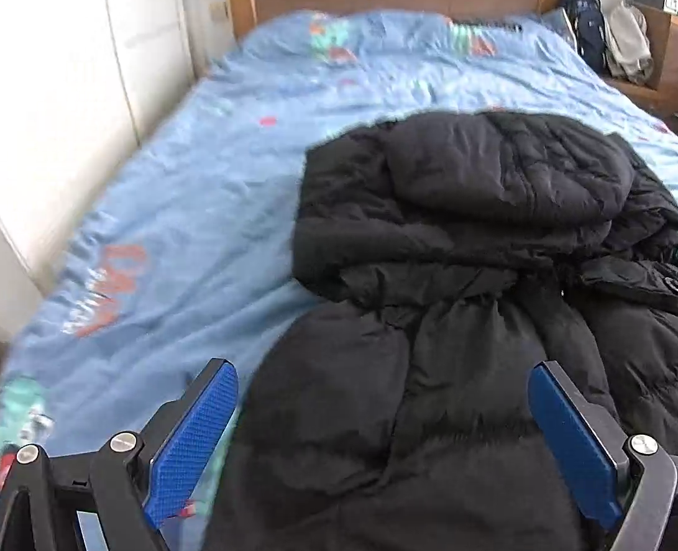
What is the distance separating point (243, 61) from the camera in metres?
1.255

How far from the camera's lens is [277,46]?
1.270m

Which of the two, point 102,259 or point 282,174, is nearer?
point 102,259

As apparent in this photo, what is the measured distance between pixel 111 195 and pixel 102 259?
0.611ft

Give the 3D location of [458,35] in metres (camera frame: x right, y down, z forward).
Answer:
(0.445, -0.929, 1.207)

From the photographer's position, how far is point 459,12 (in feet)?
4.685

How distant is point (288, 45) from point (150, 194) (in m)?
0.978

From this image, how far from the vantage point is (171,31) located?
143.6cm

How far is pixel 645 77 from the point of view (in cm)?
127.1

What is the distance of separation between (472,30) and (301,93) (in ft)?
2.749

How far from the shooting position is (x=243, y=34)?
159.8cm

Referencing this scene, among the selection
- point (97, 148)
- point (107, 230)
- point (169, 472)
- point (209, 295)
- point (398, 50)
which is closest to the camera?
point (169, 472)

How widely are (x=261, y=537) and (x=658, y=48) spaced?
2.277m

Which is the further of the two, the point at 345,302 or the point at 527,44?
the point at 527,44

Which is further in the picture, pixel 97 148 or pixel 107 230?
pixel 97 148

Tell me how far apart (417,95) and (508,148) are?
22.83 inches

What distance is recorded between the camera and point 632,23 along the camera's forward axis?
114.3cm

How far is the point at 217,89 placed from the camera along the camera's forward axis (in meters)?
1.065

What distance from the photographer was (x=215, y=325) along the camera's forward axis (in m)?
0.409

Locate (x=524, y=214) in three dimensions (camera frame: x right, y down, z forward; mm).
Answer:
(169, -55, 314)

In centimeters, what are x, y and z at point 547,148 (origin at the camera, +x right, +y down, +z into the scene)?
(23.5, -14.4, 36.7)

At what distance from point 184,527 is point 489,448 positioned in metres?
0.265

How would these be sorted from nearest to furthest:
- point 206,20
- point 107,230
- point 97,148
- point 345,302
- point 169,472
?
point 169,472 < point 345,302 < point 107,230 < point 97,148 < point 206,20
